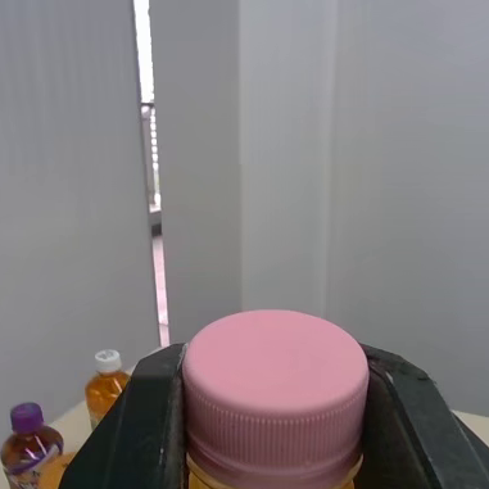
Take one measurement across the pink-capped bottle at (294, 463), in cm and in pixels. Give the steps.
True size ≈ 2.7 cm
Edge pixels: (189, 464), (359, 463)
Apparent size = √((359 - 189)² + (464 - 463)²) = 170 px
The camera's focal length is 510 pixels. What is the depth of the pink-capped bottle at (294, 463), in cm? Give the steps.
Depth = focal length · true size / apparent size = 510 · 2.7 / 170 = 8.1 cm
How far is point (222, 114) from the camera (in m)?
0.843
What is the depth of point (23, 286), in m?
0.801
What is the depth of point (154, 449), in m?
0.064
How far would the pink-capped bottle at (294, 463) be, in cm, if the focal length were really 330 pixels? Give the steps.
Depth = focal length · true size / apparent size = 330 · 2.7 / 170 = 5.2 cm
